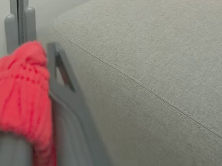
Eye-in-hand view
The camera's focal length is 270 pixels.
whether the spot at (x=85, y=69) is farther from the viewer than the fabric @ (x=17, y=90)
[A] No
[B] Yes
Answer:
[B]
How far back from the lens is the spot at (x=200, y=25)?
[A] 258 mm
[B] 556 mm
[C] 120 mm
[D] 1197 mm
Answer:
[B]
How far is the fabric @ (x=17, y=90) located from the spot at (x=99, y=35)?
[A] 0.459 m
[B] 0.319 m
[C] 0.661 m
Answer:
[A]
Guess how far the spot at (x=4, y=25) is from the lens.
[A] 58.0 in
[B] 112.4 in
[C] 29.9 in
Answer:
[C]
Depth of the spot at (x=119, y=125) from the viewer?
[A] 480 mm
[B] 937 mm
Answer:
[A]
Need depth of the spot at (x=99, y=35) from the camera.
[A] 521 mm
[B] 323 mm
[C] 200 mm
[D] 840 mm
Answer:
[A]
